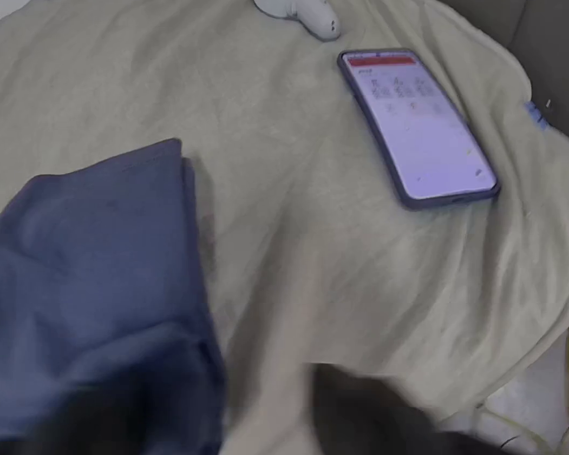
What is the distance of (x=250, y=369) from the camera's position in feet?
0.46

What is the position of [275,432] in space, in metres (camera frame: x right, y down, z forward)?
(-0.001, 0.098, 0.128)

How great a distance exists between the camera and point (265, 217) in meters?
0.18

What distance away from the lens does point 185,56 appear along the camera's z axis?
25.3 centimetres

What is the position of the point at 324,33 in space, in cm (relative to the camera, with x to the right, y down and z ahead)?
(4.5, -18.8, 26.3)

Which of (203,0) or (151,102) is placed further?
(203,0)

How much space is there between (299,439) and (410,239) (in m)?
0.12

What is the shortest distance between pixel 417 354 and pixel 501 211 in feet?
0.37

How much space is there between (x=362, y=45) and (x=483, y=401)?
0.994 feet

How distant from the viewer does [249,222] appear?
0.17 m

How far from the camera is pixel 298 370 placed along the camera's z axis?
0.14 m

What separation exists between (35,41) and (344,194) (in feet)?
1.70

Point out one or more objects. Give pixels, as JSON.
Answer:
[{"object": "shirt", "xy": [49, 295]}]

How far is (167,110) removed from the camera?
0.22 metres

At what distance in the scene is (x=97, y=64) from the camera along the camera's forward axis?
255mm

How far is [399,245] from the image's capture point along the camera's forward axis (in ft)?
0.56

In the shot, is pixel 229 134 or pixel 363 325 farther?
pixel 229 134

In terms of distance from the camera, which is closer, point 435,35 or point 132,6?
point 435,35
